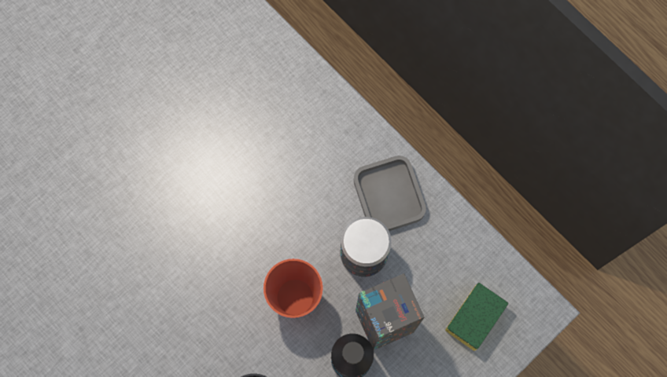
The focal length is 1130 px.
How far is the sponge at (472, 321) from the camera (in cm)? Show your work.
Real size: about 9.0 cm
Edges: (460, 340), (493, 292)
Size in pixels = sqrt((493 - 460)^2 + (340 - 292)^2) = 58 px
Distance = focal length * real size / size in pixels = 1130 * 9.0 / 58 = 175.3 cm
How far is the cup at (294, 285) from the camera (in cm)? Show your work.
Real size: about 9.0 cm
Edges: (272, 308), (314, 267)
Size in pixels = sqrt((314 - 272)^2 + (308 - 267)^2) = 59 px
Distance = focal length * real size / size in pixels = 1130 * 9.0 / 59 = 172.4 cm
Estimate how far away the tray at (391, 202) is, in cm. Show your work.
Real size: about 11.1 cm
Edges: (378, 161), (400, 227)
Size in pixels = sqrt((400 - 378)^2 + (227 - 161)^2) = 70 px
Distance = focal length * real size / size in pixels = 1130 * 11.1 / 70 = 179.2 cm
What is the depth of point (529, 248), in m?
2.502
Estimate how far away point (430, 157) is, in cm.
254.8
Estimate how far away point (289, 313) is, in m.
1.739
